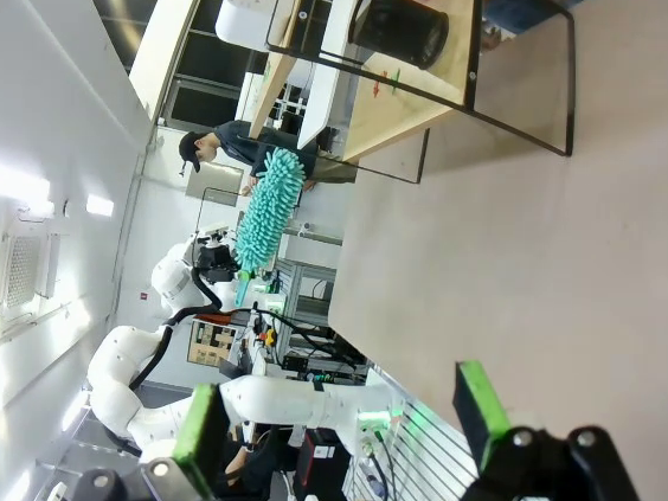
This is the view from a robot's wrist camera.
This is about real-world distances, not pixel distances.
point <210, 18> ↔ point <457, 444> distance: 523.8 cm
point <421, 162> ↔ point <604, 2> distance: 48.8 cm
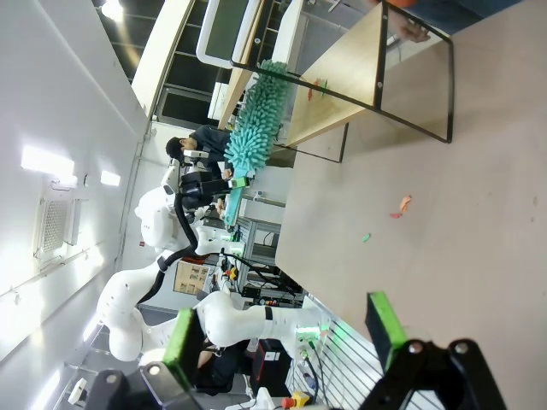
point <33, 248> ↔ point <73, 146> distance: 111.2 cm
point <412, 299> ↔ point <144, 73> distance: 500.3 cm
